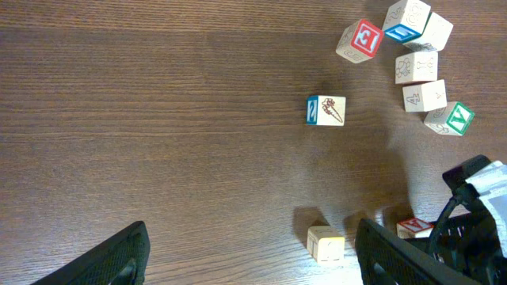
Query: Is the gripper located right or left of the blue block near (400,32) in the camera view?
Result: left
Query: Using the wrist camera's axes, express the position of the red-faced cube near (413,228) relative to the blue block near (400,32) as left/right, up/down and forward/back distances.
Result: 0.030 m right / 0.225 m down / 0.027 m forward
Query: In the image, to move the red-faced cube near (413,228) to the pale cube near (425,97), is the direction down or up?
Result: up
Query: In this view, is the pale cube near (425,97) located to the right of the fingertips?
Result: yes
